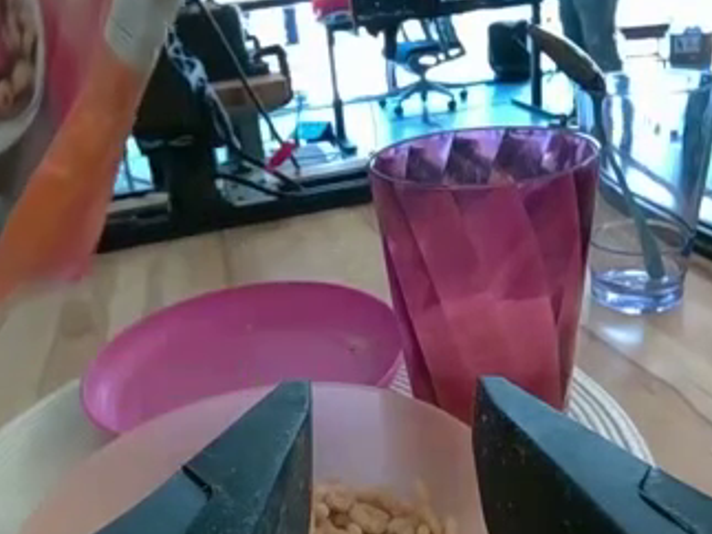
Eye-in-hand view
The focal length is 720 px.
Tell me which of pixel (x=217, y=506) and pixel (x=503, y=385) sits nearer to the lens.
A: pixel (x=503, y=385)
B: pixel (x=217, y=506)

B

What's the camera's distance to pixel (x=402, y=18)?
A: 166.9in
B: 48.6in
C: 90.1in

A

For pixel (x=184, y=254) and pixel (x=433, y=259), which is farther from the camera?
A: pixel (x=184, y=254)
B: pixel (x=433, y=259)

A

Depth-wise, pixel (x=591, y=263) or pixel (x=541, y=409): which comes first?
A: pixel (x=541, y=409)
B: pixel (x=591, y=263)

A

how far is pixel (x=184, y=254) from pixel (x=402, y=18) in real life
A: 151.9in
B: 220.8in

A

